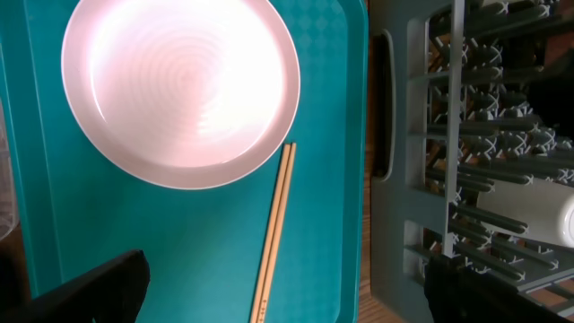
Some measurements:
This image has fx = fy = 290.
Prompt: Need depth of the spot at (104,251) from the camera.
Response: The spot at (104,251) sits about 10.1 in away.

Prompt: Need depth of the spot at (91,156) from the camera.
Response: The spot at (91,156) sits about 9.5 in away.

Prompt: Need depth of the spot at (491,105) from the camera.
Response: The spot at (491,105) sits about 13.6 in away.

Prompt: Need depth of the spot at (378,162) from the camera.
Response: The spot at (378,162) sits about 13.1 in away.

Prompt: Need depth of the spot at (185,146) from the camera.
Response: The spot at (185,146) sits about 10.3 in away.

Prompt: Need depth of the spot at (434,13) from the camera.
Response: The spot at (434,13) sits about 9.3 in away.

